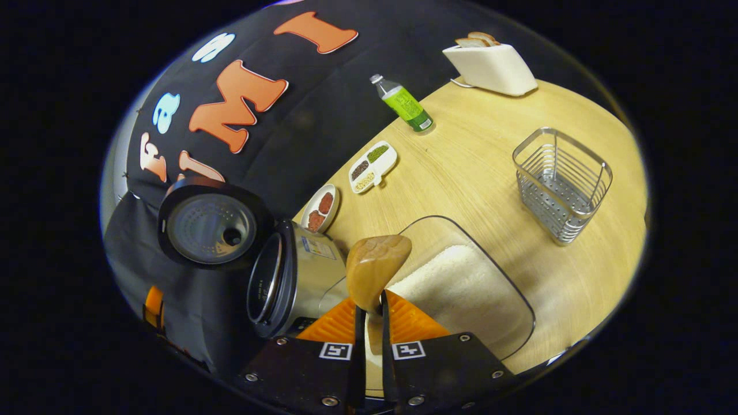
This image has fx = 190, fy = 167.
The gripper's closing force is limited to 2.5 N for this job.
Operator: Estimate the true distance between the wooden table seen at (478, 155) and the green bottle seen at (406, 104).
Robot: 19.5 cm
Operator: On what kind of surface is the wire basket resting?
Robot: A light wooden tabletop
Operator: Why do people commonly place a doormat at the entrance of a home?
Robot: A doormat allows people to wipe dirt and moisture from their shoes before entering.
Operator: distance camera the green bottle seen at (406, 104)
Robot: 32.6 cm
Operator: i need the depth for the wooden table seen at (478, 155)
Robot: 26.7 cm
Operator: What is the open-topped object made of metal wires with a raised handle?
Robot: A metal wire basket
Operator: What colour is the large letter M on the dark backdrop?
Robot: Orange
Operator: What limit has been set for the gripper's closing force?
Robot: 2.5 N
